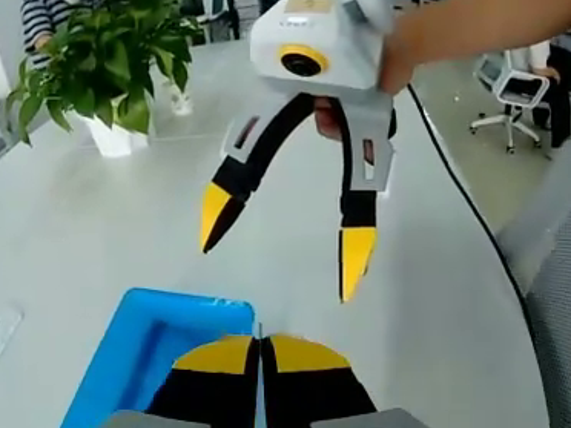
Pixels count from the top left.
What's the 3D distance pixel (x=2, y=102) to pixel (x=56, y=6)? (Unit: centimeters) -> About 181.7 centimeters
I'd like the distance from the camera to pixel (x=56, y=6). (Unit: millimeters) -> About 887 millimeters
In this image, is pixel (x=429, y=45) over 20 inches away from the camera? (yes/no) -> No
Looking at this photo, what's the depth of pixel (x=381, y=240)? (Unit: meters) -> About 0.366 meters
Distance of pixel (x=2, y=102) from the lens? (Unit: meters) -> About 1.891 meters
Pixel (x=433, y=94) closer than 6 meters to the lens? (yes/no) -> Yes
